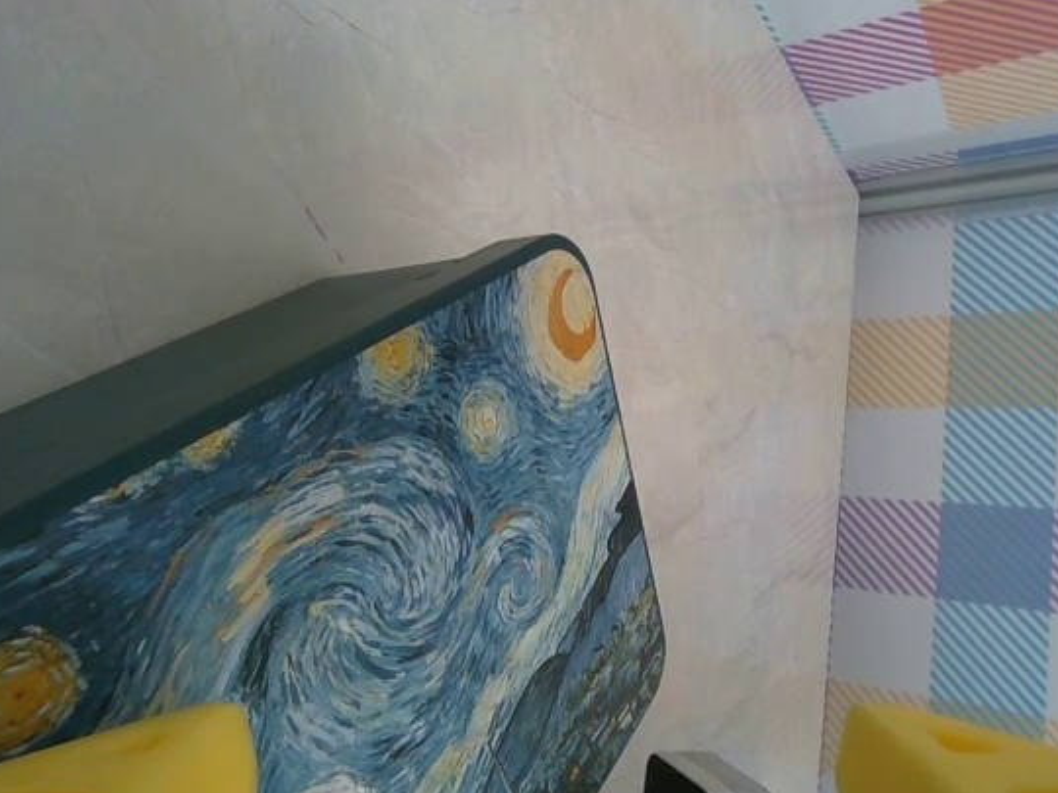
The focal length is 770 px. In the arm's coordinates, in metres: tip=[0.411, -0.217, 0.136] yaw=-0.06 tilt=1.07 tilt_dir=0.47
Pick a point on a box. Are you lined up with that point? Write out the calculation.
Box: pixel (355, 551)
Spot straight below the gripper: (317, 693)
Error right in the image ≈ 0.007 m
Error up in the image ≈ 0.020 m
Image right, in the arm's axes = (cos(yaw), sin(yaw)) = (cos(-0.06), sin(-0.06)) = (0.998, -0.060)
Image up, in the arm's axes = (-sin(yaw), cos(yaw)) = (0.060, 0.998)
Move = error right × image right + error up × image up = 0.007 × (0.998, -0.060) + 0.020 × (0.060, 0.998) = (0.008, 0.020) m
New position = tip + move = (0.411, -0.217) + (0.008, 0.020) = (0.419, -0.197) m
Distance to move = √(0.008² + 0.020²) = 0.022 m
Lined up (within 0.02 m)? 0.022 ≥ 0.02, so no
